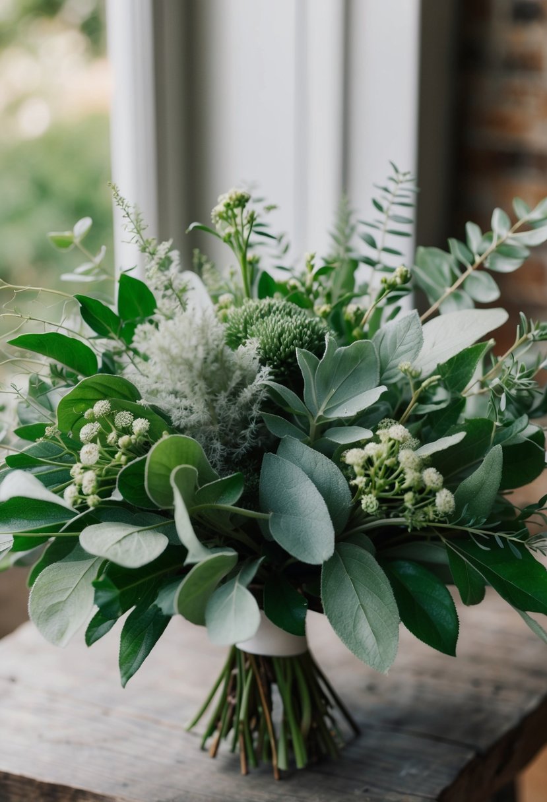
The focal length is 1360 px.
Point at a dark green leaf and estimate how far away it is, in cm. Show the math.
Position in the image: (424, 605)
Edges: (395, 560), (454, 654)
Size in pixels = √((454 - 395)² + (654 - 560)²) = 111 px
True size ≈ 6.8 cm
Depth = focal length × true size / size in pixels = 1360 × 6.8 / 111 = 83.3 cm
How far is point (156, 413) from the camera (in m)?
0.801
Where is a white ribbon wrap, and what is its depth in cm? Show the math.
Position in the image: (274, 641)
Edges: (235, 643), (307, 645)
Size in pixels = √((307 - 235)² + (645 - 643)²) = 72 px
True size ≈ 4.8 cm
Depth = focal length × true size / size in pixels = 1360 × 4.8 / 72 = 90.7 cm
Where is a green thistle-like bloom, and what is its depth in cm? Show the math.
Position in the image: (275, 332)
Edges: (225, 319), (324, 344)
Size in pixels = √((324 - 225)² + (344 - 319)²) = 102 px
True size ≈ 6.2 cm
Depth = focal length × true size / size in pixels = 1360 × 6.2 / 102 = 82.7 cm
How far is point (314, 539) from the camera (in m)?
0.756
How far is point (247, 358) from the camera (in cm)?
78.4
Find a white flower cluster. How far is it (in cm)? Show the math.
Position in the image: (398, 478)
Edges: (364, 446), (441, 518)
Size in pixels = √((441 - 364)² + (518 - 446)²) = 105 px
True size ≈ 5.9 cm
Depth = focal length × true size / size in pixels = 1360 × 5.9 / 105 = 76.4 cm
